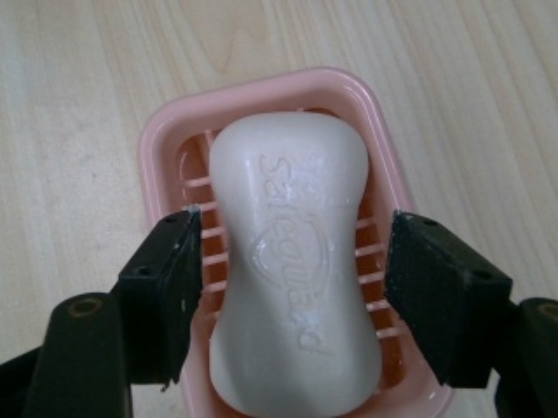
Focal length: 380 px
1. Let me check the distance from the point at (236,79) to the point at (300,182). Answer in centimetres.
Estimated: 7.7 centimetres.
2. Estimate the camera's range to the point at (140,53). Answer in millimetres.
166 millimetres or so.
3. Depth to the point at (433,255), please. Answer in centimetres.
I'd estimate 8.0 centimetres.
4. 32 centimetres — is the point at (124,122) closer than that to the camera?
yes
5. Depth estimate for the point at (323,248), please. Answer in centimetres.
About 10.9 centimetres.
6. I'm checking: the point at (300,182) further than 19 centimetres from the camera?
no
